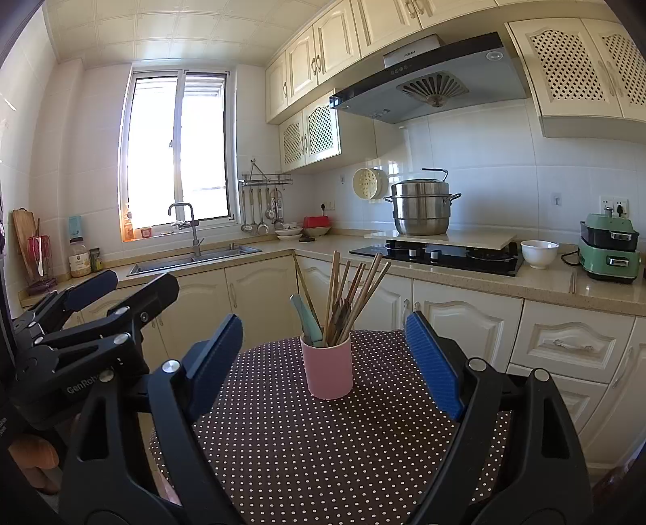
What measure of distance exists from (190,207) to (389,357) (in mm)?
1501

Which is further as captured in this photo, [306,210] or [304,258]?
[306,210]

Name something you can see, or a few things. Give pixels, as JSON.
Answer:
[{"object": "chopsticks", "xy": [355, 295]}]

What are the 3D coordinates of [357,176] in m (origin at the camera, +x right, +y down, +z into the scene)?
(0.229, -0.511, 1.697)

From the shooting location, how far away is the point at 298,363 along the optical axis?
0.48m

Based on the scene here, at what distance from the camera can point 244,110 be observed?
5.722 ft

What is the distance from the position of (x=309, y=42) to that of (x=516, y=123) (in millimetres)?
1359

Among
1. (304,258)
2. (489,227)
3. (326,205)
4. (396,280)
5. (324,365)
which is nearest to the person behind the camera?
(324,365)

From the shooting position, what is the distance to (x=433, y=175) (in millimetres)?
1272

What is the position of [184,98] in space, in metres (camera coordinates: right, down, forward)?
(-1.145, -1.226, 1.518)

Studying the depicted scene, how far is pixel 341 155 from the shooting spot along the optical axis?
1.45m

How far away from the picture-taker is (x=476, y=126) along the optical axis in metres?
0.99

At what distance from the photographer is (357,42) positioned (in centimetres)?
96.0

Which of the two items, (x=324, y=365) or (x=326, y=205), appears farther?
(x=326, y=205)

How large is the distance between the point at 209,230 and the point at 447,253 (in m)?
1.56

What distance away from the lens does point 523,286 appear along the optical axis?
0.52m

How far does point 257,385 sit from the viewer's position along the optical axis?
408 millimetres

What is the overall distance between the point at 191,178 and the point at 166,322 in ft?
3.69
